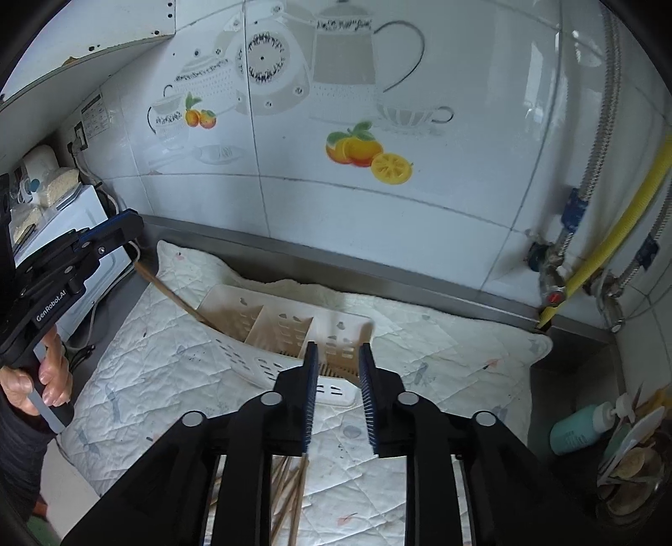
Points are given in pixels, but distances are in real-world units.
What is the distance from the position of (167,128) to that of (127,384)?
0.441 m

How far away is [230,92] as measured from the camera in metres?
0.236

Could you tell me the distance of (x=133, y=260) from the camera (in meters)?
0.535

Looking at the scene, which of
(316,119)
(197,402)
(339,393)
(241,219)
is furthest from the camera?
(241,219)

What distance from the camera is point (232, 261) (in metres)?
0.440

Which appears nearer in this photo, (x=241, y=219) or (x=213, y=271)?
(x=241, y=219)

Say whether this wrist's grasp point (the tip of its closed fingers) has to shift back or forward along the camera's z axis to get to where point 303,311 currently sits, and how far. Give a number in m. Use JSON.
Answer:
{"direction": "forward", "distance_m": 0.157}

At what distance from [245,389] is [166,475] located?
0.331m

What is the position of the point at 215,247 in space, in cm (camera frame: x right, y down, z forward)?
(-21.8, -7.0, 43.2)

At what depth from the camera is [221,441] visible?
2.48 inches

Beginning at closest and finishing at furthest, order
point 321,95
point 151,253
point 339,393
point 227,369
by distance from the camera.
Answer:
point 321,95, point 339,393, point 227,369, point 151,253

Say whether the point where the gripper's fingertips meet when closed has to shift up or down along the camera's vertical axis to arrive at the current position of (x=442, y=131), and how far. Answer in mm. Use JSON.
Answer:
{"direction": "up", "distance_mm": 191}

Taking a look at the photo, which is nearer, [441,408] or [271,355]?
[271,355]

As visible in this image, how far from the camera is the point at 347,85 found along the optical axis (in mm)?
204

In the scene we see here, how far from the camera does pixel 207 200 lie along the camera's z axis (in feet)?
1.276

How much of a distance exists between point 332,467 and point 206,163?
469 mm

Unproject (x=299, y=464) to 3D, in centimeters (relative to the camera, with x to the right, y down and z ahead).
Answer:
(-4.6, 23.1, 27.5)

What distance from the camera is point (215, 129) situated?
0.282 metres

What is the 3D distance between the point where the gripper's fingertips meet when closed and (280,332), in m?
0.211

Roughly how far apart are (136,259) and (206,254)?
309mm

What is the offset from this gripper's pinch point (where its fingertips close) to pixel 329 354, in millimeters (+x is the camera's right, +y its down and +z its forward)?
(-9, 52, 196)

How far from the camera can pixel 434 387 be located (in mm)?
347

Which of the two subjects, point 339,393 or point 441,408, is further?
point 441,408

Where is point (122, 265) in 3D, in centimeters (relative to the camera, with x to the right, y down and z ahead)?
(-54.6, -5.2, 49.6)

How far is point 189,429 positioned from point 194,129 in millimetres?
393

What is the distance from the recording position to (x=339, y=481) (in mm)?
261

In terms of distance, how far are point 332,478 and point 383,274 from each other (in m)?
0.286
